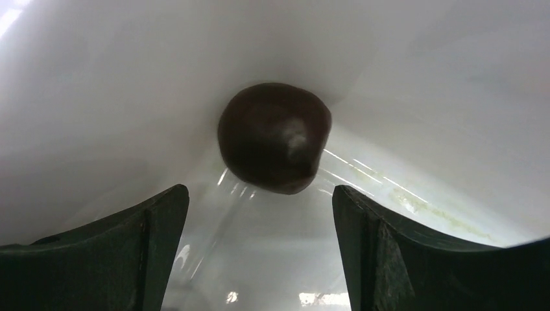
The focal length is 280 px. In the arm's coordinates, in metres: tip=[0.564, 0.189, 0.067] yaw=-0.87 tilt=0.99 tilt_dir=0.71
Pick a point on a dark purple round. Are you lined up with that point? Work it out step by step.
Dark purple round: pixel (275, 121)
Where the gripper would land, going straight down: (260, 190)
Gap right in the picture: about 0.008 m
Gap up in the picture: about 0.035 m
Picture right, in the arm's axes = (cos(yaw), sin(yaw)) = (cos(-0.87), sin(-0.87)) = (0.645, -0.764)
Picture up, in the arm's axes = (-sin(yaw), cos(yaw)) = (0.764, 0.645)
Move = gap right * picture right + gap up * picture up = 0.008 * (0.645, -0.764) + 0.035 * (0.764, 0.645) = (0.032, 0.016) m
Goal = tip + move = (0.564, 0.189) + (0.032, 0.016) = (0.596, 0.205) m
Length of the move = sqrt(0.032^2 + 0.016^2) = 0.036 m
Lined up (within 0.02 m)? 0.036 >= 0.02, so no
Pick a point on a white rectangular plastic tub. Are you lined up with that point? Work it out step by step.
White rectangular plastic tub: pixel (124, 70)
Where the gripper would land, going straight down: (260, 190)
Gap right in the picture: about -0.093 m
Gap up in the picture: about 0.081 m
Picture right, in the arm's axes = (cos(yaw), sin(yaw)) = (cos(-0.87), sin(-0.87)) = (0.645, -0.764)
Picture up, in the arm's axes = (-sin(yaw), cos(yaw)) = (0.764, 0.645)
Move = gap right * picture right + gap up * picture up = -0.093 * (0.645, -0.764) + 0.081 * (0.764, 0.645) = (0.002, 0.123) m
Goal = tip + move = (0.564, 0.189) + (0.002, 0.123) = (0.566, 0.312) m
Length of the move = sqrt(0.002^2 + 0.123^2) = 0.123 m
Lined up (within 0.02 m)? 0.123 >= 0.02, so no
